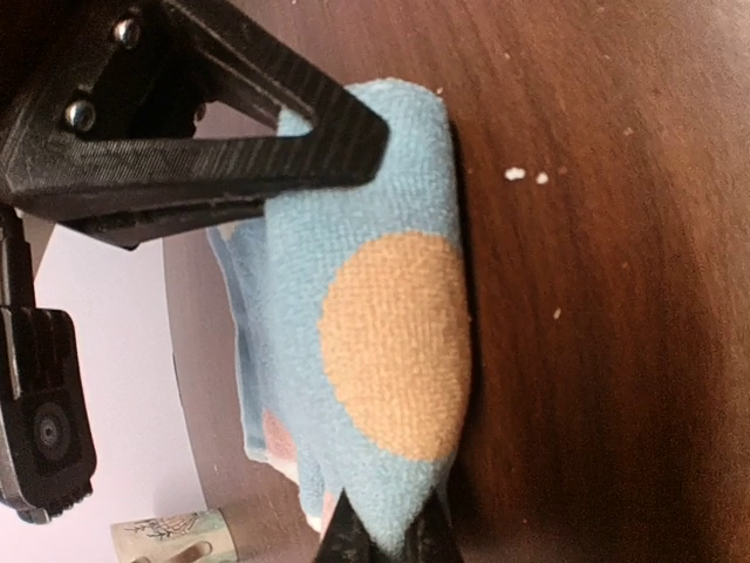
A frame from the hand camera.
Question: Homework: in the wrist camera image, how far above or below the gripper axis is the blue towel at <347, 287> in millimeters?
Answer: Nudge it 58 mm up.

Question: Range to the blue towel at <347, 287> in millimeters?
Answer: Roughly 71 mm.

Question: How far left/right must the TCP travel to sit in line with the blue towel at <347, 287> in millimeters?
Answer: 8 mm to the left.

